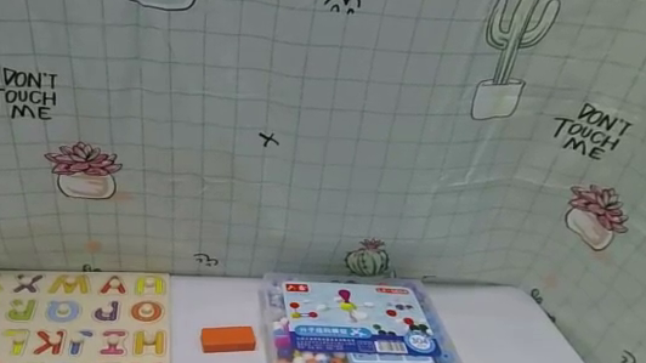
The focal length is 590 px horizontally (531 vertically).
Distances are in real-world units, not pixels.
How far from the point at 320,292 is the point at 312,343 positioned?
9.7 centimetres

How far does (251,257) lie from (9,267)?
0.31 metres

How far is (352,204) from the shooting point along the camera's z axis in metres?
0.72

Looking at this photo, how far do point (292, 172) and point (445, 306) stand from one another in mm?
317

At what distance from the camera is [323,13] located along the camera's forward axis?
58.3 cm

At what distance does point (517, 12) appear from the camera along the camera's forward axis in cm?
64.3

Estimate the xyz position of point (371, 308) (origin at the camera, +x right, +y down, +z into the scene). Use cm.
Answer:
(5.6, 16.9, 72.3)

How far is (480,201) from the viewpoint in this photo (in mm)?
774

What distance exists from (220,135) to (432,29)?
0.792 feet

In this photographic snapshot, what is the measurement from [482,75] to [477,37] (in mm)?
47

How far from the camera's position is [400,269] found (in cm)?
81.3

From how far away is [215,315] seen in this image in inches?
27.78

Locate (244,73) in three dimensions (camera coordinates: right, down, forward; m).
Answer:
(-0.080, -0.121, 0.603)

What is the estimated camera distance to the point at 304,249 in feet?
2.48

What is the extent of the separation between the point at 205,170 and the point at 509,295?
0.48 m

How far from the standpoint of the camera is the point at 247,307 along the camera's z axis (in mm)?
731

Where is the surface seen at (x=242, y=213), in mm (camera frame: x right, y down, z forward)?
(-96, 42, 703)

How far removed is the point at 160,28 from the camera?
561mm
